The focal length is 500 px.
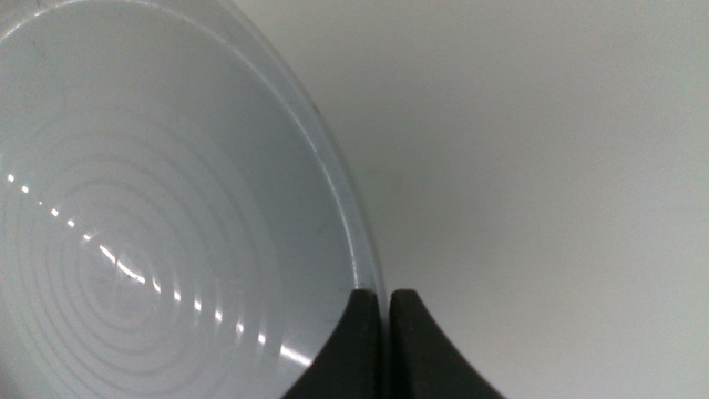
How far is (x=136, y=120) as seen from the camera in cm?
12.6

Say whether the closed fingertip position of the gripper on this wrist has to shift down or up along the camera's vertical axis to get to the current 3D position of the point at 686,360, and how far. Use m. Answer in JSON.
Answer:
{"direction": "down", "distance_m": 0.030}

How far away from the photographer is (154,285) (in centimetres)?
13.3

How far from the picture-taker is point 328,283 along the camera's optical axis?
125mm

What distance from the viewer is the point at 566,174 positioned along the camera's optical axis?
7.73 inches

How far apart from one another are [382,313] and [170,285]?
0.356 ft

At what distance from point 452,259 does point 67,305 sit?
0.456 feet

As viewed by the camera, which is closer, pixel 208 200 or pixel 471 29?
pixel 208 200

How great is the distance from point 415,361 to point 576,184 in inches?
5.47

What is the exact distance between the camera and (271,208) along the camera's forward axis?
12.4 centimetres

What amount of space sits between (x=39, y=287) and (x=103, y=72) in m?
0.06

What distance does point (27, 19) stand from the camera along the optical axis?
0.414 ft

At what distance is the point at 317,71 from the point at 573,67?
102 millimetres

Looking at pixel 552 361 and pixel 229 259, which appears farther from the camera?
pixel 552 361

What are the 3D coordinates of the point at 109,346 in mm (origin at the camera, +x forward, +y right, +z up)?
(139, -68, -41)

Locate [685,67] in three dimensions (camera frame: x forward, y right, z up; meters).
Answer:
(0.184, 0.121, 0.048)

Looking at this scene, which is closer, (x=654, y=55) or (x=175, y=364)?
(x=175, y=364)

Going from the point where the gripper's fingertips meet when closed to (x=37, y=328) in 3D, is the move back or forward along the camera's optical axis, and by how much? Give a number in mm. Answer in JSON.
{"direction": "forward", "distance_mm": 25}

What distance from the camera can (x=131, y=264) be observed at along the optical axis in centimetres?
13.3

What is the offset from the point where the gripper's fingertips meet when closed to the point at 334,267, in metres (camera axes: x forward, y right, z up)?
(0.006, -0.012, 0.014)

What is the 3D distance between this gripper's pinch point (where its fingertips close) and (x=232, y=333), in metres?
0.04

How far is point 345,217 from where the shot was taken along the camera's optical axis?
8.60 inches

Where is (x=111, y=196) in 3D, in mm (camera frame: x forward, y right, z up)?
(131, -64, 0)

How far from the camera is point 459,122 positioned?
0.20 m

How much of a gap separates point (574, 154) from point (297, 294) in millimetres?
128
